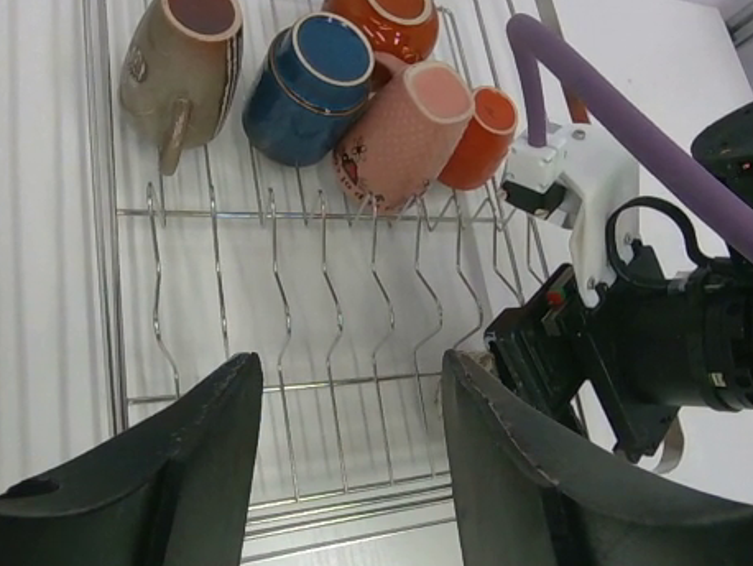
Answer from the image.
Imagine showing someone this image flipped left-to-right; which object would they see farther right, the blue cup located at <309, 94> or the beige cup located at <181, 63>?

The beige cup.

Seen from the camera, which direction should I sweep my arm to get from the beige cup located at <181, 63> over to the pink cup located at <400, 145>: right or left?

Right.

